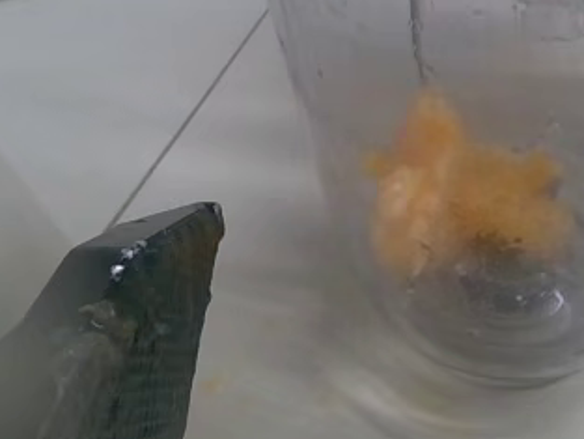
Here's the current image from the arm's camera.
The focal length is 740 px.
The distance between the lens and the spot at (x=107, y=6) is 41.7 centimeters.
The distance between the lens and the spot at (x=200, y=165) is 31.4 centimeters.
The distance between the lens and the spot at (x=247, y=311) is 25.6 centimeters.
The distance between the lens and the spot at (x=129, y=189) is 31.1 centimeters.
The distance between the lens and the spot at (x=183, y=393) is 8.9 centimeters.
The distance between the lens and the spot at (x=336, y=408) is 22.6 centimeters.
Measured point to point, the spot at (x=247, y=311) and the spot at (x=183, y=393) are 16.8 centimeters apart.
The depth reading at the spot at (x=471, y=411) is 21.6 centimeters.
